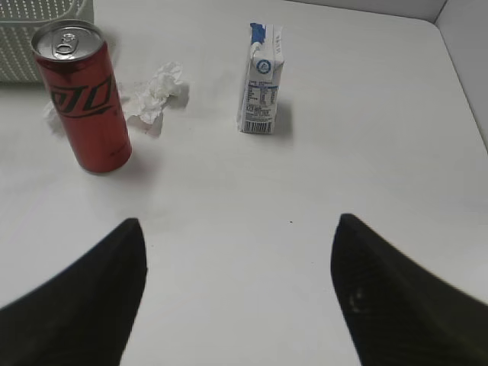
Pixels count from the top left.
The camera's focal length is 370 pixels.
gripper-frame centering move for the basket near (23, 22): left 21 cm, up 5 cm
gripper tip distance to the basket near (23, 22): 38 cm
